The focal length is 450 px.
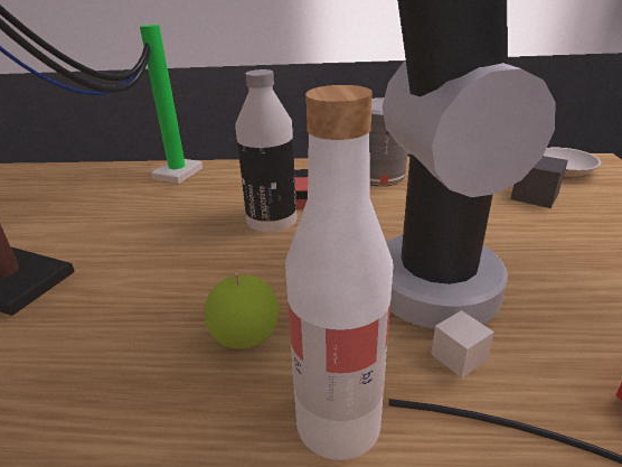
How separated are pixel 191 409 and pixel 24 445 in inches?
4.59

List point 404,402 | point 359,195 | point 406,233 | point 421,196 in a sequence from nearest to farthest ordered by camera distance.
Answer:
point 359,195
point 404,402
point 421,196
point 406,233

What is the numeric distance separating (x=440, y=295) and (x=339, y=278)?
0.19 metres

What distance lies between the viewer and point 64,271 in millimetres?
476

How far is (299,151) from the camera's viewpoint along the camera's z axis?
251.2cm

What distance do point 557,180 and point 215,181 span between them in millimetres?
467

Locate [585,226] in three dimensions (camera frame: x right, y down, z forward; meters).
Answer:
(0.324, -0.008, 0.542)

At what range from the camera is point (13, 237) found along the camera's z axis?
56.0 cm

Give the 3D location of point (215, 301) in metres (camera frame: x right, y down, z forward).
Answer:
(-0.077, 0.055, 0.361)

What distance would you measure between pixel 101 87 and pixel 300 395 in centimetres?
45.3

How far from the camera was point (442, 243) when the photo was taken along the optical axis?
14.96 inches

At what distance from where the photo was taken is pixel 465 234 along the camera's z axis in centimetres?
37.5

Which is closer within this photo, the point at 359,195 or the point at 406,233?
the point at 359,195

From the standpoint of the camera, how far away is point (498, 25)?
297 millimetres

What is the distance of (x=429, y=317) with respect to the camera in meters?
0.39

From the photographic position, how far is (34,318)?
42.7 cm

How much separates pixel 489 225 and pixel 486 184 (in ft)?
0.77

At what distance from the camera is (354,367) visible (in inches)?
10.04

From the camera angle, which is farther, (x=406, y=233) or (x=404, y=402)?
(x=406, y=233)

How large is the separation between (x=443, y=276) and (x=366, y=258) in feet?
0.63

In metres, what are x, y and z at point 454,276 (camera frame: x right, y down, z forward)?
(0.125, 0.037, 0.395)

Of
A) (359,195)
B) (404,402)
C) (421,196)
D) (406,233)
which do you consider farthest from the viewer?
(406,233)
